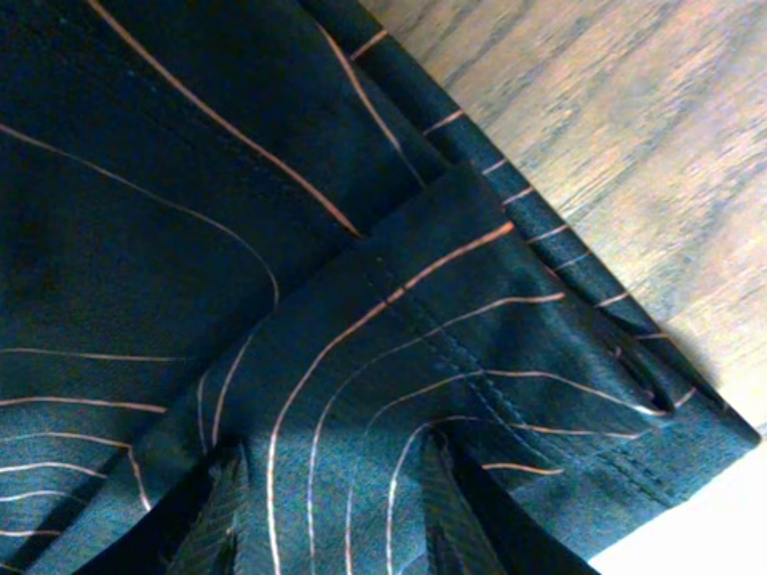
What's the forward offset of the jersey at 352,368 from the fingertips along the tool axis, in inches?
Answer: 0.3 inches
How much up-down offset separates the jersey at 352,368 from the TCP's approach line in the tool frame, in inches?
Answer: up 0.7 inches
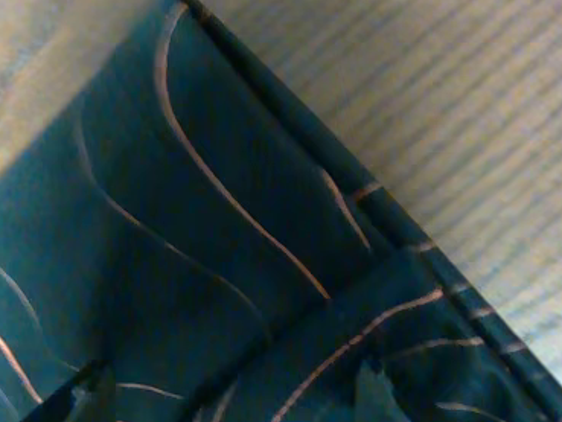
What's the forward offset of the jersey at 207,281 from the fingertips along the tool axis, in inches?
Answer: 0.6 inches
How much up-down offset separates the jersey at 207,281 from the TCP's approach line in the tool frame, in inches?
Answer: up 0.6 inches
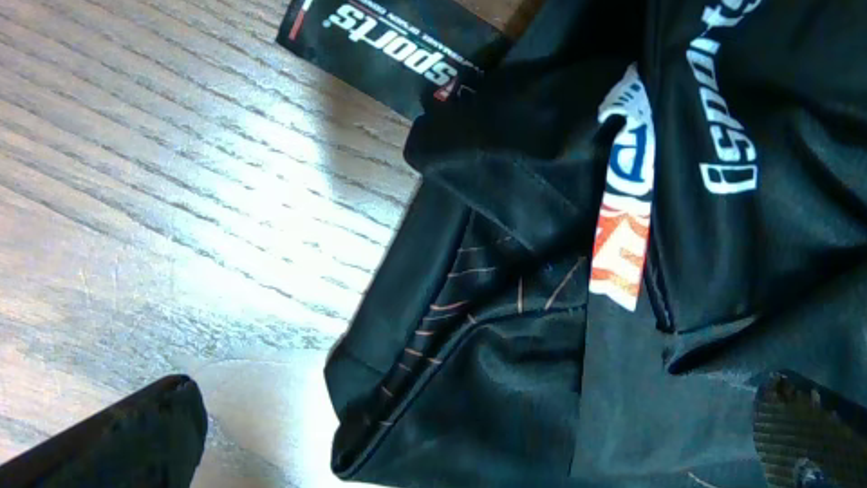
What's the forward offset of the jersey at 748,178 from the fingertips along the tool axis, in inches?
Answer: 2.4 inches
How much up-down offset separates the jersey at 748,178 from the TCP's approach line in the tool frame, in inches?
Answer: up 0.5 inches
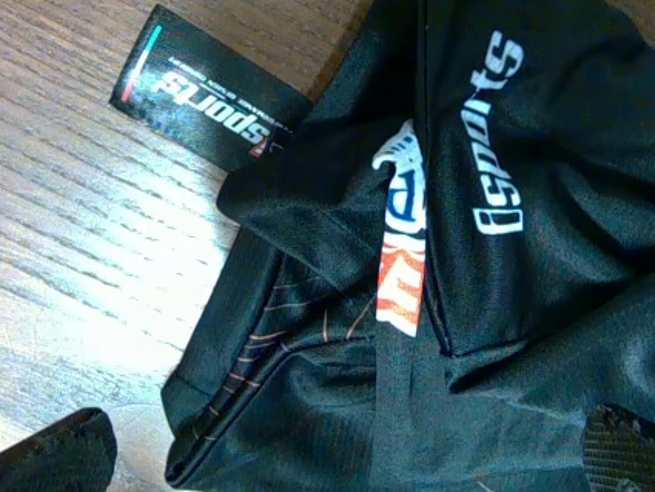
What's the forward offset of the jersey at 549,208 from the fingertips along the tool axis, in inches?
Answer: 2.5 inches
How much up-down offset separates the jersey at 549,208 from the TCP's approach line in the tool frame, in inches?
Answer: up 0.8 inches
